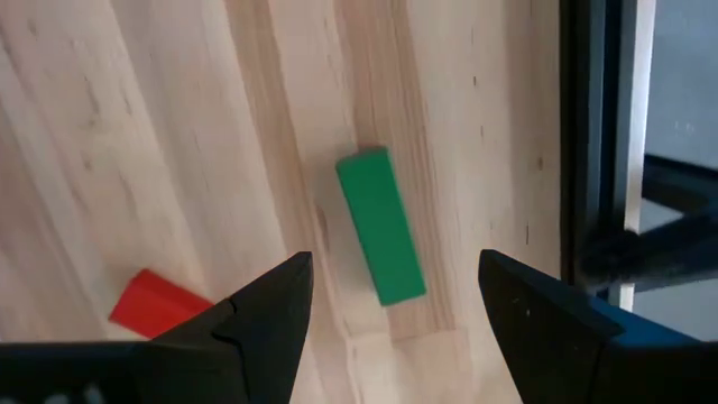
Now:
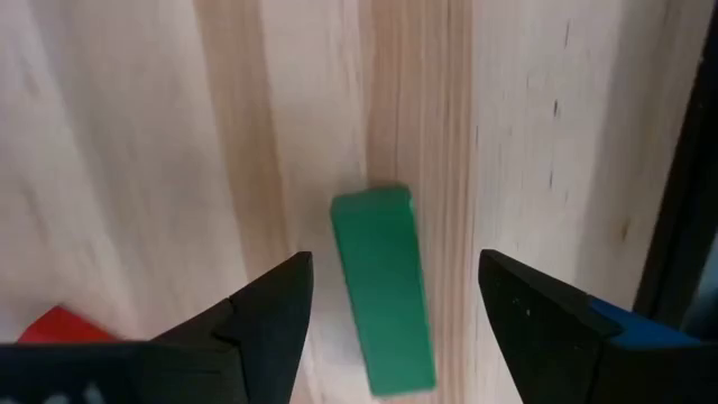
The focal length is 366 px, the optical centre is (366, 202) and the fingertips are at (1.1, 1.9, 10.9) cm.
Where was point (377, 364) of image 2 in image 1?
[383, 283]
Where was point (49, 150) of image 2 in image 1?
[140, 151]
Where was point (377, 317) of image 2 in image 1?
[379, 249]
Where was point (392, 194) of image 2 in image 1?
[376, 154]
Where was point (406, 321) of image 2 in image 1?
[399, 248]
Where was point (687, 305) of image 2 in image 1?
[586, 205]
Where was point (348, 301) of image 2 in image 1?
[358, 241]
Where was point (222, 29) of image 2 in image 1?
[252, 55]
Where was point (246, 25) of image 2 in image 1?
[267, 50]
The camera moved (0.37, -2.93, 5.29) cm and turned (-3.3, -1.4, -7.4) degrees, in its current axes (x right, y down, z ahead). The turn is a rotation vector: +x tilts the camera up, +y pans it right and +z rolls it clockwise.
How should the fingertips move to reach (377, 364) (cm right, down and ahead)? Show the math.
Match in image 1: (383, 283)
Lens distortion: small
Without the rotation = (383, 283) rotated by (3.3, 1.4, 7.4) degrees = (383, 263)
Parallax in y = 263 - 364 = -101 px
Pixels from centre = 263 - 202 = 61 px
Depth = (focal length · move down - pixels from centre · move ahead) / parallax = (366 · (-2.93) - 61 · 5.29) / (-101) = (-1072.38 - 322.69) / (-101) = -1395.07 / (-101) = 13.8 cm
Right of the camera = (x - centre x) · depth / focal length = (377 - 366) · 13.8 / 366 = 0.4 cm
Down from the camera = (y - centre y) · depth / focal length = (364 - 202) · 13.8 / 366 = 6.1 cm
From the fingertips = (right, down, depth) - fingertips = (0.4, 6.1, 13.8) - (1.1, 1.9, 10.9) = (-0.7, 4.2, 2.9) cm
Would the fingertips close on that exact spot? no
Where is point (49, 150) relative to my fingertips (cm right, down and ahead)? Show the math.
Match in image 1: (140, 151)
Lens distortion: small
Without the rotation = (140, 151) rotated by (3.3, 1.4, 7.4) degrees = (159, 102)
Parallax in x = 159 - 49 = 110 px
Pixels from centre = 159 - 366 = -207 px
Depth = (focal length · move right - pixels from centre · move ahead) / parallax = (366 · 0.37 - (-207) · 5.29) / 110 = (135.42 - (-1095.03)) / 110 = 1230.45 / 110 = 11.2 cm
Right of the camera = (x - centre x) · depth / focal length = (49 - 366) · 11.2 / 366 = -9.7 cm
Down from the camera = (y - centre y) · depth / focal length = (150 - 202) · 11.2 / 366 = -1.6 cm
From the fingertips = (right, down, depth) - fingertips = (-9.7, -1.6, 11.2) - (1.1, 1.9, 10.9) = (-10.8, -3.5, 0.3) cm
Would the fingertips close on that exact spot? no
